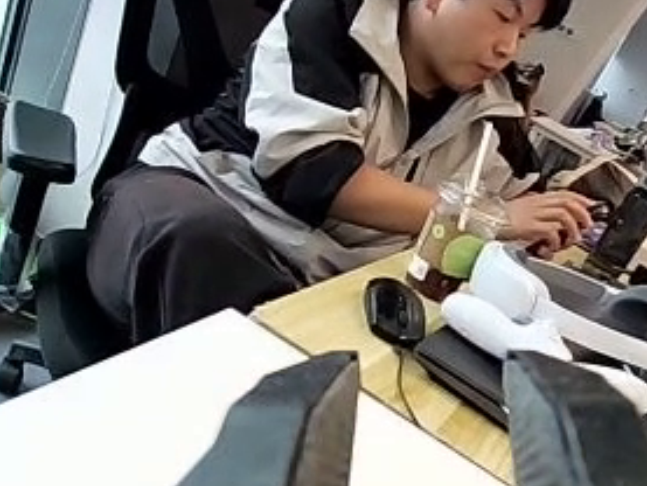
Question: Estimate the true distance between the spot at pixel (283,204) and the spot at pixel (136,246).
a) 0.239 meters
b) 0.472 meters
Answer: a

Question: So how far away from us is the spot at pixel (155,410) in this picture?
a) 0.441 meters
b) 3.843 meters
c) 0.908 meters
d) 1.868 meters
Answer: a

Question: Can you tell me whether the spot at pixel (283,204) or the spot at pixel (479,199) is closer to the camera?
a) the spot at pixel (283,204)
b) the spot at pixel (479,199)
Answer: b

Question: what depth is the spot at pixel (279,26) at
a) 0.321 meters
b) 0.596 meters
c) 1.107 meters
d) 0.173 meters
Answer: c

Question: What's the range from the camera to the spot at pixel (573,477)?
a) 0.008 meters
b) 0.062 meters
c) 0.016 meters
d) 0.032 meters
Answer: b

